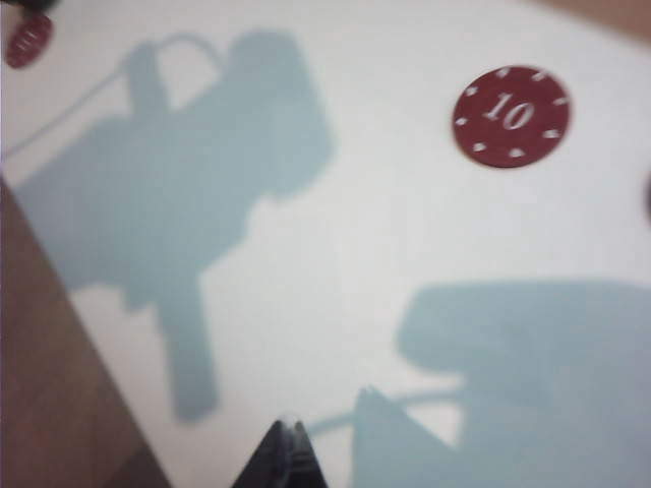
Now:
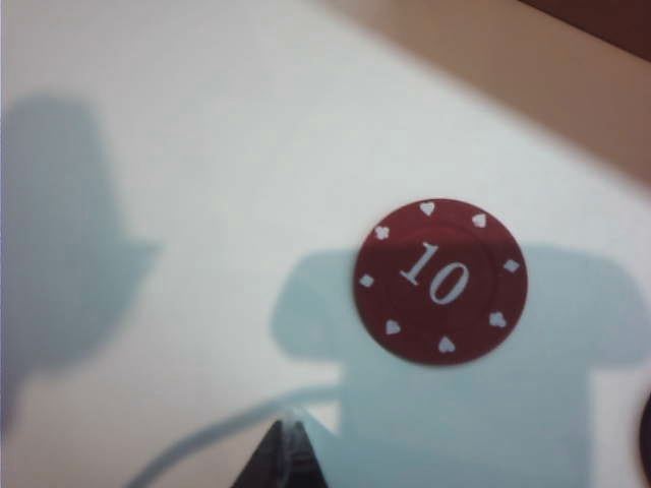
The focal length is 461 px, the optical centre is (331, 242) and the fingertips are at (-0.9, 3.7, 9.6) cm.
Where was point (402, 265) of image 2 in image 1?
[486, 109]
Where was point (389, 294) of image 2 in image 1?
[476, 127]
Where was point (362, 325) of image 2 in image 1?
[458, 149]
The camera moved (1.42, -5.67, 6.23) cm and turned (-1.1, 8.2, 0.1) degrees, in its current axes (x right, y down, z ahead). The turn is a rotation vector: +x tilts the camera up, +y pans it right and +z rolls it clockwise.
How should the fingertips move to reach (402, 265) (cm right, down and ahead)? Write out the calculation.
Same point in image 1: (486, 109)
Lens distortion: small
Without the rotation = (486, 109) rotated by (1.1, -8.2, -0.1) degrees = (416, 104)
Parallax in y = 104 − 265 = -161 px
Pixels from centre = 104 − 242 = -138 px
Depth = (focal length × move down − pixels from centre × move ahead) ÷ parallax = (461 × (-5.67) − (-138) × 6.23) ÷ (-161) = (-2613.87 − (-859.74)) ÷ (-161) = -1754.13 ÷ (-161) = 10.9 cm
Right of the camera = (x − centre x) × depth ÷ focal length = (402 − 331) × 10.9 ÷ 461 = 1.7 cm
Down from the camera = (y − centre y) × depth ÷ focal length = (265 − 242) × 10.9 ÷ 461 = 0.5 cm
From the fingertips = (right, down, depth) − fingertips = (1.7, 0.5, 10.9) − (-0.9, 3.7, 9.6) = (2.6, -3.2, 1.3) cm
Between the fingers? no
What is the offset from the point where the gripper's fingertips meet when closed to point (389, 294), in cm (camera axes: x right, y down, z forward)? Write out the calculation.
Same point in image 1: (476, 127)
Lens distortion: small
Without the rotation = (476, 127) rotated by (1.1, -8.2, -0.1) degrees = (406, 121)
Parallax in y = 121 − 294 = -173 px
Pixels from centre = 121 − 242 = -121 px
Depth = (focal length × move down − pixels from centre × move ahead) ÷ parallax = (461 × (-5.67) − (-121) × 6.23) ÷ (-173) = (-2613.87 − (-753.83)) ÷ (-173) = -1860.04 ÷ (-173) = 10.8 cm
Right of the camera = (x − centre x) × depth ÷ focal length = (389 − 331) × 10.8 ÷ 461 = 1.4 cm
Down from the camera = (y − centre y) × depth ÷ focal length = (294 − 242) × 10.8 ÷ 461 = 1.2 cm
From the fingertips = (right, down, depth) − fingertips = (1.4, 1.2, 10.8) − (-0.9, 3.7, 9.6) = (2.3, -2.5, 1.2) cm
Between the fingers? no
